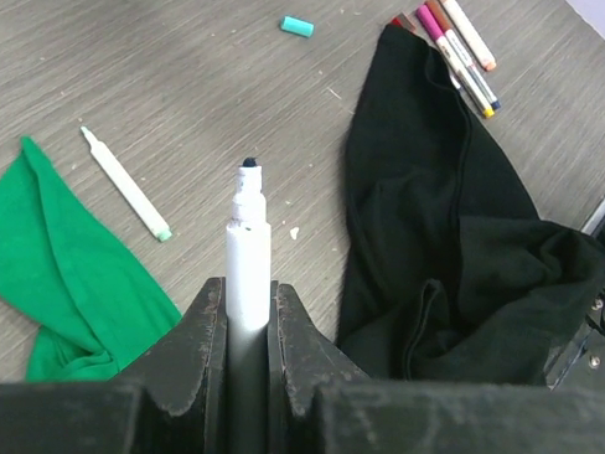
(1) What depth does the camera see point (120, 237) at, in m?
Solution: I'd say 0.394 m.
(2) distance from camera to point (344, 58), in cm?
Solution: Estimated at 53.7 cm.
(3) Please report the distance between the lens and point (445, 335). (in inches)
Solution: Its depth is about 15.3 in.
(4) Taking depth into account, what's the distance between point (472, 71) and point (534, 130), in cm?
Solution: Around 9.4 cm, point to point.
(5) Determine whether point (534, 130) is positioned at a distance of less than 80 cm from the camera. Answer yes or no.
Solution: Yes
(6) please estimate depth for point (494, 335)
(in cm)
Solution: Somewhere near 37.7 cm.
